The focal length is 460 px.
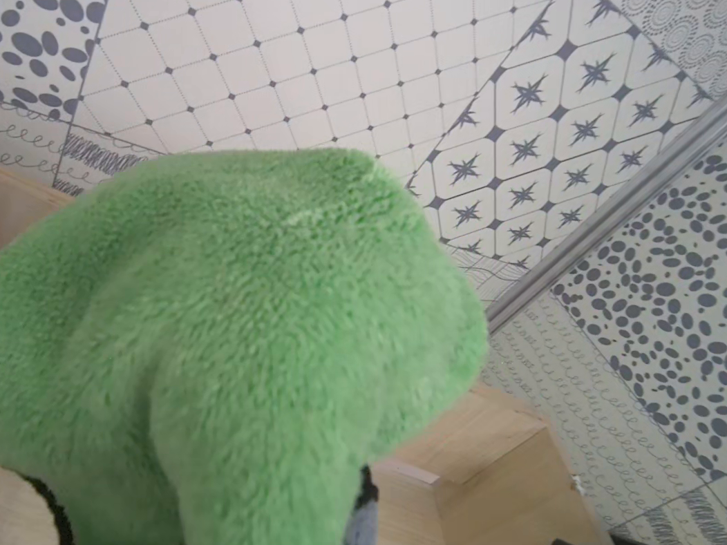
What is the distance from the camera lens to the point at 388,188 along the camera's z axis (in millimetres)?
92

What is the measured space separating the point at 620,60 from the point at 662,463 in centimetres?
52.7

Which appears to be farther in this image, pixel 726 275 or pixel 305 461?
pixel 726 275

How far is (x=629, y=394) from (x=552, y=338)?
141mm

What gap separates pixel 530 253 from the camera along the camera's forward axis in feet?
2.92

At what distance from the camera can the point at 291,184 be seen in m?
0.09

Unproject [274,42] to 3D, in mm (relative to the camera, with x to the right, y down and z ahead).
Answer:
(-88, -212, 436)

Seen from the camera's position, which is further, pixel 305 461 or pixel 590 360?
pixel 590 360

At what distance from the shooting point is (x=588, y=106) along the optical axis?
680 mm

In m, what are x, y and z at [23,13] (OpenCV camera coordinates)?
(-0.279, -0.201, 0.322)

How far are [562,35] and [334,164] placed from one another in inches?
23.10

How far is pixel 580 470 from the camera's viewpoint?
87.2 cm

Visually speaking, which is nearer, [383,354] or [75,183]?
[383,354]

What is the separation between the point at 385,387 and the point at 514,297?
91.8 centimetres

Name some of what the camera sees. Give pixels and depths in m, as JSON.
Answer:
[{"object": "cloth", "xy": [216, 337], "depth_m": 0.070}]

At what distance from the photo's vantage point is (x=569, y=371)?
35.69 inches

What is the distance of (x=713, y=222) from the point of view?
2.561ft

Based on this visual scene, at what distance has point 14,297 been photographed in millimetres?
89
